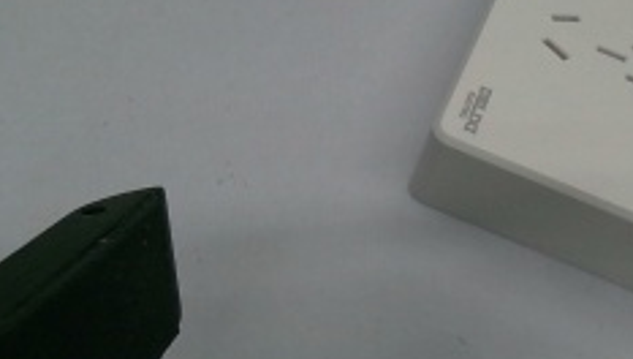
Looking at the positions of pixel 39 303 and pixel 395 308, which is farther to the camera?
pixel 395 308

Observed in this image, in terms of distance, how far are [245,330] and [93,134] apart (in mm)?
63

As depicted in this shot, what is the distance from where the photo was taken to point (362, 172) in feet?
0.495

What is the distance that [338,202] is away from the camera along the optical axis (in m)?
0.145

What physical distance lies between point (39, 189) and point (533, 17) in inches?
5.01

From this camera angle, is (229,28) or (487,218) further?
(229,28)

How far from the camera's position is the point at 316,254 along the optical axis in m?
0.137

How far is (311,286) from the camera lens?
13.3cm

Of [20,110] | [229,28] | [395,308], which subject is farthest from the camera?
[229,28]

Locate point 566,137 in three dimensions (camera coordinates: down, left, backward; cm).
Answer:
(-1.0, -5.7, -12.9)

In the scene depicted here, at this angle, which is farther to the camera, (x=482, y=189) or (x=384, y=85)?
(x=384, y=85)

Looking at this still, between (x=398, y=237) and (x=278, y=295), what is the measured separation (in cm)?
3.1

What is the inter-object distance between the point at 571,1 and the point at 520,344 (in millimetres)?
95

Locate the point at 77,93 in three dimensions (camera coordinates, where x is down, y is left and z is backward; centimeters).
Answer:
(-2.1, 5.8, -16.0)

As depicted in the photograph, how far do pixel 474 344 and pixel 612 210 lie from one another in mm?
42

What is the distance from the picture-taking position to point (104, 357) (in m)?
0.077

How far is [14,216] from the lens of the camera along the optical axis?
0.140 m

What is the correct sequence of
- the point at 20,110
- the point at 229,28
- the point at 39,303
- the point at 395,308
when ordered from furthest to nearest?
the point at 229,28 → the point at 20,110 → the point at 395,308 → the point at 39,303

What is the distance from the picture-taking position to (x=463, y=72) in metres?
0.139

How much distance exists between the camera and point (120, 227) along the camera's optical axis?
0.083 metres

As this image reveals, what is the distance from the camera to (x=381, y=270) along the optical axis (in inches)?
5.33

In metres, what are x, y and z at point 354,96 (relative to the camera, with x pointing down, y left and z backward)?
(-0.023, -0.011, -0.165)
